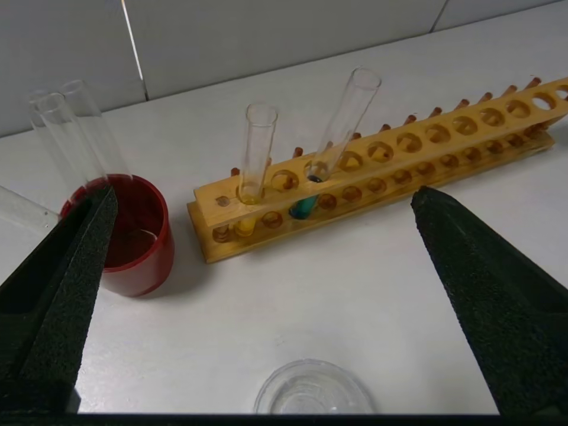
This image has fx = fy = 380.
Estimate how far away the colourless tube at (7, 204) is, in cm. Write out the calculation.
Real span ~ 1.8 cm
Endpoints: (1, 218), (14, 192)
Span in pixels = sqrt((14 - 1)**2 + (218 - 192)**2) = 29 px
Distance from the camera = focal length * real span / span in pixels = 380 * 1.8 / 29 = 23.6 cm
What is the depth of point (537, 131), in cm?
42.1
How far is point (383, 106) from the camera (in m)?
0.464
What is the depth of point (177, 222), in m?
0.385
